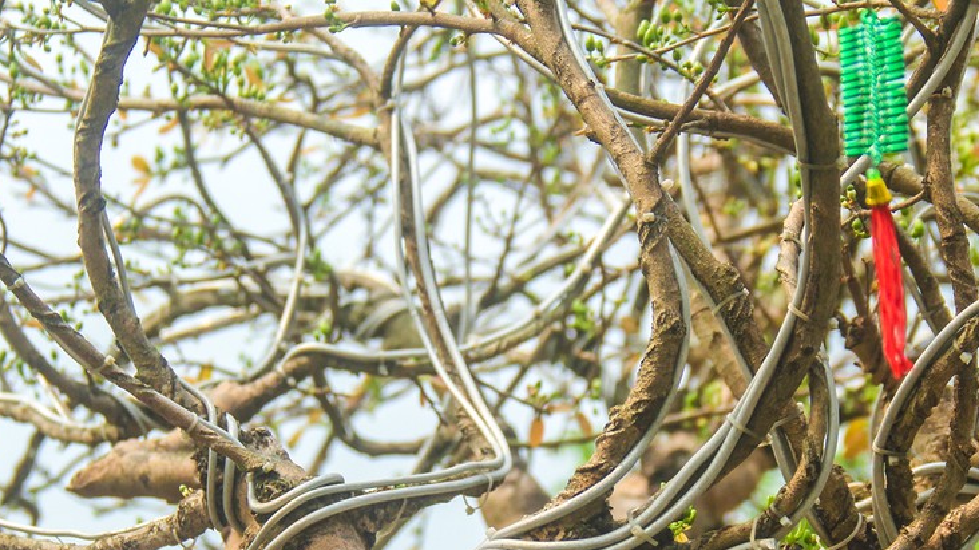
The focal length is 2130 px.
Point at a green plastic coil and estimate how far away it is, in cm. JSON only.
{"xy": [872, 87], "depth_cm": 94.0}
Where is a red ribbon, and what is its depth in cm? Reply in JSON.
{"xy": [888, 289], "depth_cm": 92.9}
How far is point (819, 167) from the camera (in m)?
0.868
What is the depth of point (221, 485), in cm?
107.1
